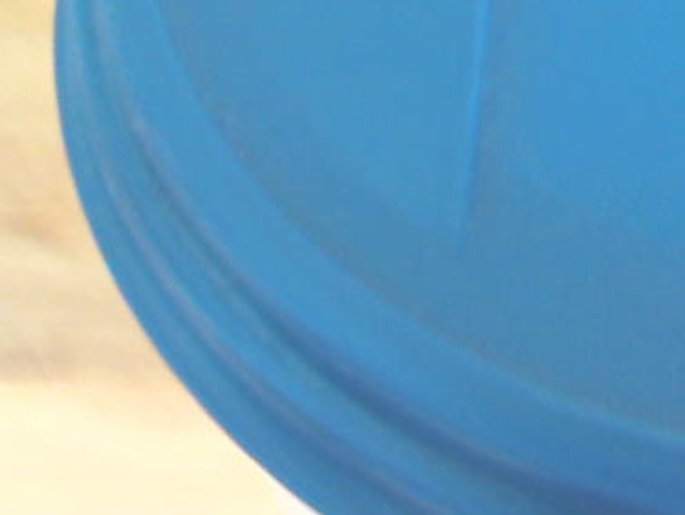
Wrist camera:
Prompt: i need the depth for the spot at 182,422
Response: 0.40 metres

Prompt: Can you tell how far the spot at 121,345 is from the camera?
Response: 0.41 metres

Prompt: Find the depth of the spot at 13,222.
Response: 0.43 metres

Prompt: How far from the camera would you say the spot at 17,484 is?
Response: 0.39 metres

